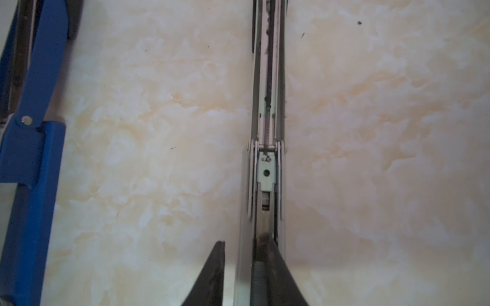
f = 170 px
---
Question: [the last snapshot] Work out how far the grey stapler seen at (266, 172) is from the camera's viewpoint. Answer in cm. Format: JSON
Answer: {"estimate_cm": 10.5}

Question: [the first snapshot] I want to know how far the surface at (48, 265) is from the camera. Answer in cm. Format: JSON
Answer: {"estimate_cm": 12.7}

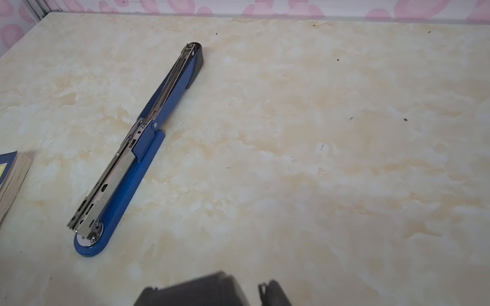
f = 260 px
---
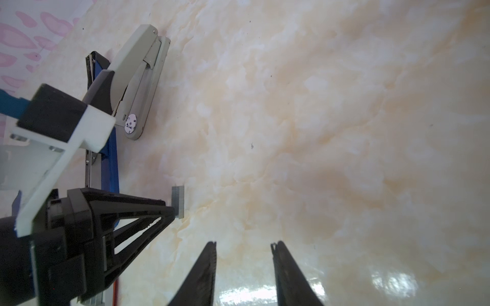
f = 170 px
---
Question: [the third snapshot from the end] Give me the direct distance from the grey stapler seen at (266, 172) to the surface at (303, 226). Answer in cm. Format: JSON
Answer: {"estimate_cm": 5.2}

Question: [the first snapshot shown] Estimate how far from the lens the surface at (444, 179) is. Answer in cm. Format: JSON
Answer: {"estimate_cm": 12.6}

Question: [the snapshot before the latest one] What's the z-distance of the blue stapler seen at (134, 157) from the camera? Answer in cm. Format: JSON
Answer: {"estimate_cm": 28.6}

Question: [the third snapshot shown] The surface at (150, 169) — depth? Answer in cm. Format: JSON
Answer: {"estimate_cm": 24.1}

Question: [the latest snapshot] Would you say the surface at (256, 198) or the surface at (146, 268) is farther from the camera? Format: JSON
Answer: {"estimate": "surface at (146, 268)"}

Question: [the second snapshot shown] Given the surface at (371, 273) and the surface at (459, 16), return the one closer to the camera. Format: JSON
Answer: {"estimate": "surface at (371, 273)"}

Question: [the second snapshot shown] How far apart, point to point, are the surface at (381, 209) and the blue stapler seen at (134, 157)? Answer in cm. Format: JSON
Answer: {"estimate_cm": 24.9}

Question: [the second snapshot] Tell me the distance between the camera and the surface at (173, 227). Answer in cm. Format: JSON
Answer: {"estimate_cm": 25.7}

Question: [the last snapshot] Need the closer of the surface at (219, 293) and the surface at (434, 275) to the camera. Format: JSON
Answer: {"estimate": "surface at (434, 275)"}

